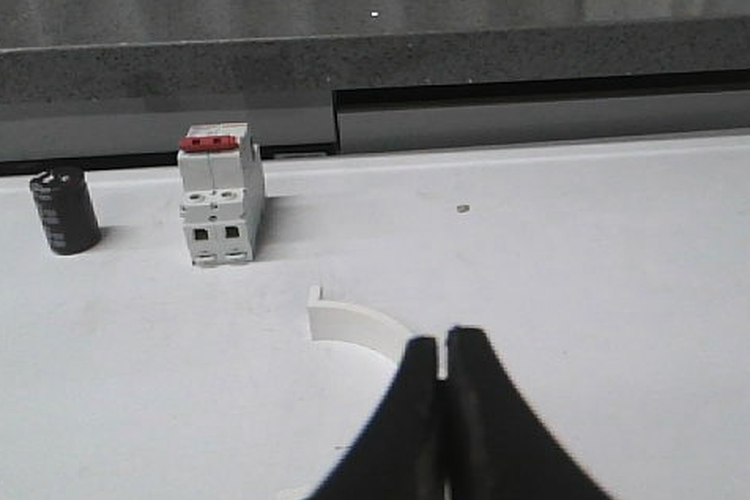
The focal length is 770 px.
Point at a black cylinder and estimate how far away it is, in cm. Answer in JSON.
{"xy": [60, 194], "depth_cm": 44.4}
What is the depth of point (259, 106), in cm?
55.6
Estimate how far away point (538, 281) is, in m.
0.433
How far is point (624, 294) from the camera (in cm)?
42.2
